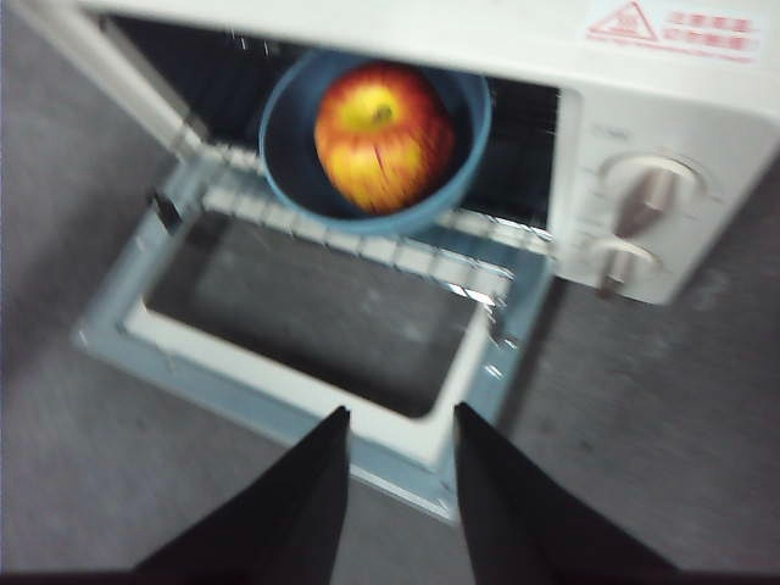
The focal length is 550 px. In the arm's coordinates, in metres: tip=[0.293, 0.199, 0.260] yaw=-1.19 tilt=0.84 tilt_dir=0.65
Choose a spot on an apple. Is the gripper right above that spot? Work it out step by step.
Apple: pixel (380, 135)
Spot straight below the gripper: (506, 500)
Gap right in the picture ≈ -0.038 m
Gap up in the picture ≈ 0.162 m
Picture right, in the arm's axes = (cos(yaw), sin(yaw)) = (cos(-1.19), sin(-1.19)) = (0.372, -0.928)
Picture up, in the arm's axes = (-sin(yaw), cos(yaw)) = (0.928, 0.372)
Move = gap right * picture right + gap up * picture up = -0.038 * (0.372, -0.928) + 0.162 * (0.928, 0.372) = (0.136, 0.096) m
Goal = tip + move = (0.293, 0.199) + (0.136, 0.096) = (0.429, 0.295) m
Length of the move = sqrt(0.136^2 + 0.096^2) = 0.166 m
Lined up (within 0.02 m)? 0.166 >= 0.02, so no
